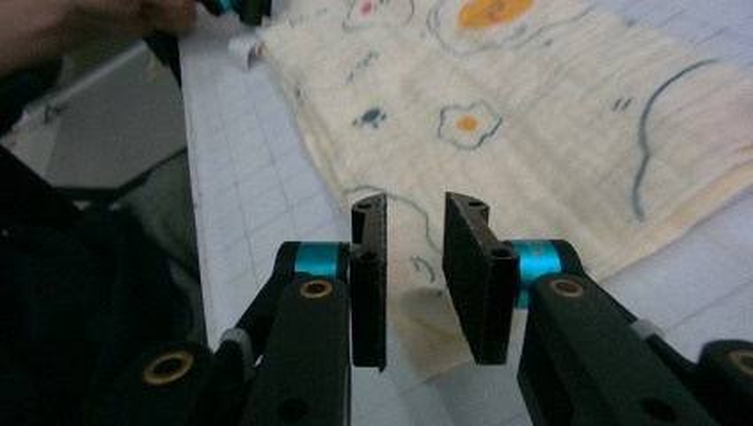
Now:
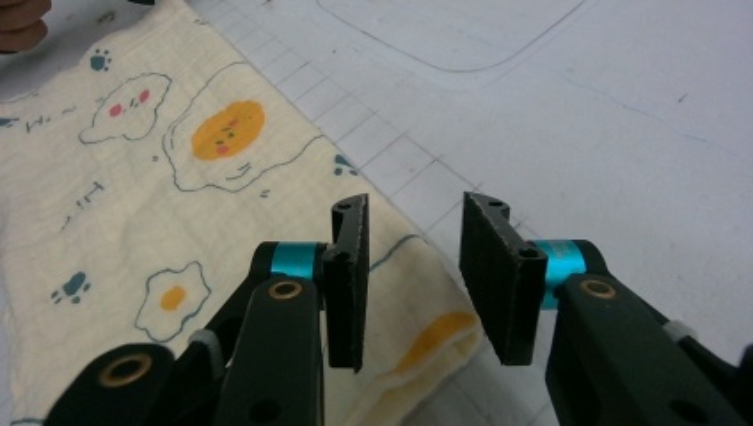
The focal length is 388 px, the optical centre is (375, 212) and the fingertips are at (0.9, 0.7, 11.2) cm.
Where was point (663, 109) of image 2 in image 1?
out of view
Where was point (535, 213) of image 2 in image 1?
out of view
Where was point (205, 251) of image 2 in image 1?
[490, 92]
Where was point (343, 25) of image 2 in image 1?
out of view
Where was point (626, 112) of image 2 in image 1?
out of view
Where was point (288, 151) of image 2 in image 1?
[568, 13]
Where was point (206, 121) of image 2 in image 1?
[470, 1]
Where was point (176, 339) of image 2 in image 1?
[477, 148]
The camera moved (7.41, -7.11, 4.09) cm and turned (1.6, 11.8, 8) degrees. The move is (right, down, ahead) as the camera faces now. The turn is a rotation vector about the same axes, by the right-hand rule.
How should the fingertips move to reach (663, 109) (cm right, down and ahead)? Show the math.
Match in image 1: out of view, so can't triangulate
Depth ≈ 12.9 cm
Right of the camera = (x - centre x) × depth / focal length = (663 - 375) × 12.9 / 388 = 9.6 cm
Down from the camera = (y - centre y) × depth / focal length = (109 - 212) × 12.9 / 388 = -3.4 cm
From the fingertips = (right, down, depth) - fingertips = (9.6, -3.4, 12.9) - (0.9, 0.7, 11.2) = (8.7, -4.1, 1.7) cm
Between the fingers? no
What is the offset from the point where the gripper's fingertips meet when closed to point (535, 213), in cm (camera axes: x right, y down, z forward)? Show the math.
Match in image 1: out of view, so can't triangulate
Depth ≈ 12.2 cm
Right of the camera = (x - centre x) × depth / focal length = (535 - 375) × 12.2 / 388 = 5.0 cm
Down from the camera = (y - centre y) × depth / focal length = (213 - 212) × 12.2 / 388 = 0.0 cm
From the fingertips = (right, down, depth) - fingertips = (5.0, 0.0, 12.2) - (0.9, 0.7, 11.2) = (4.1, -0.7, 1.0) cm
Between the fingers? maybe
